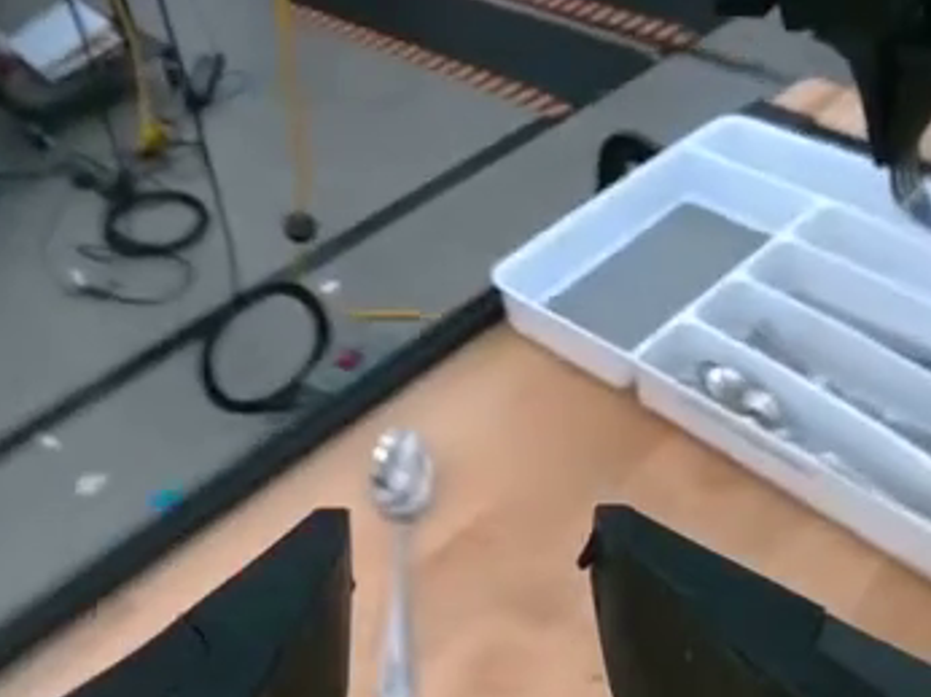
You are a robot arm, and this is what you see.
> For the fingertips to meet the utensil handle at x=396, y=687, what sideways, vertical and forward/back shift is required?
Left by 0.4 centimeters; down by 24.2 centimeters; forward by 28.3 centimeters.
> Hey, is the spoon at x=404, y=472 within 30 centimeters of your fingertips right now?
No.
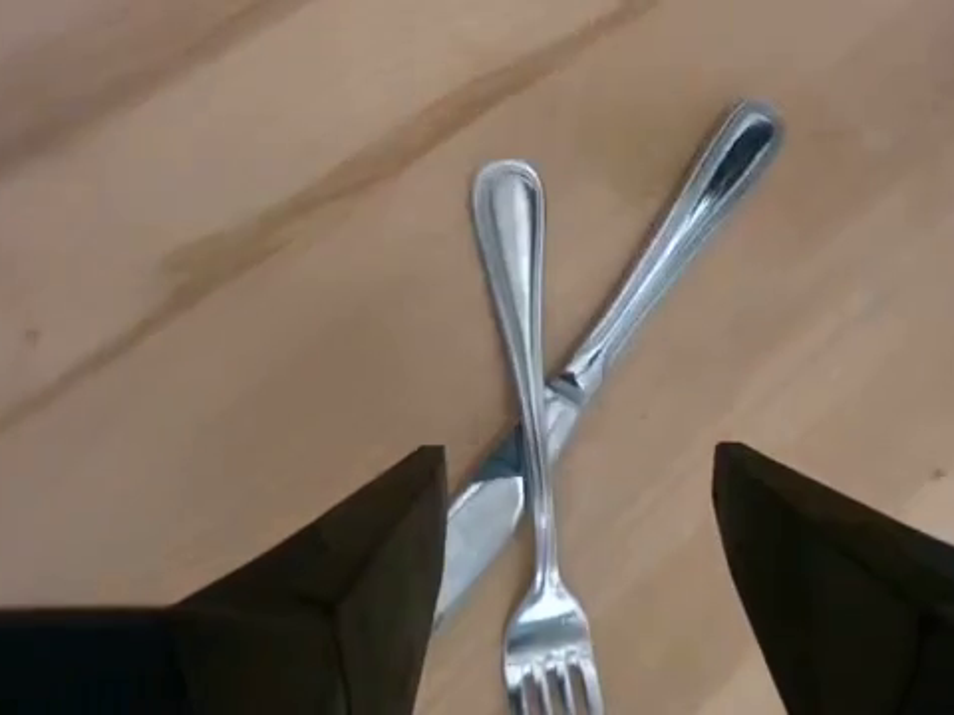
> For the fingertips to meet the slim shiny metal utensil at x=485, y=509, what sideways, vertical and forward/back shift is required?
Left by 1.8 centimeters; down by 4.6 centimeters; forward by 5.7 centimeters.
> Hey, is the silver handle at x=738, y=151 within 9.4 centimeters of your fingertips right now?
No.
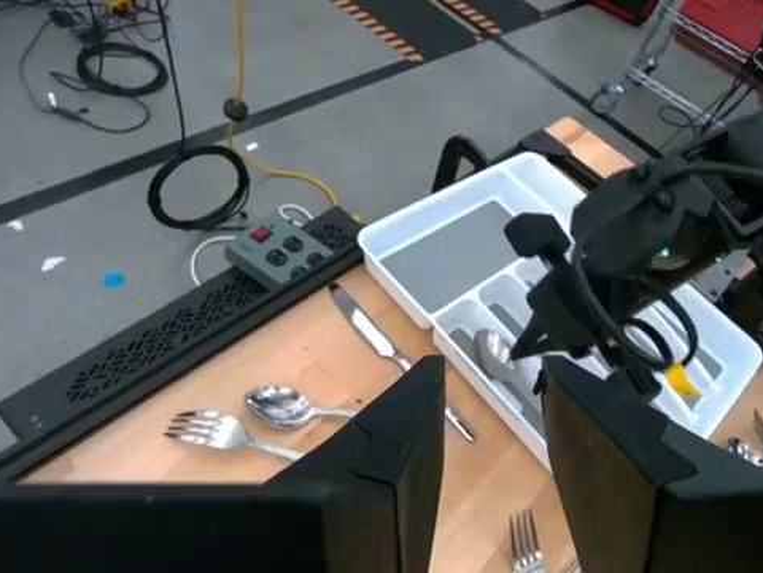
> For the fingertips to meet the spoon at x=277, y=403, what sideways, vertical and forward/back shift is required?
Left by 16.6 centimeters; down by 19.2 centimeters; forward by 29.6 centimeters.
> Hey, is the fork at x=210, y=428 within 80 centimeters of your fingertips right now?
Yes.
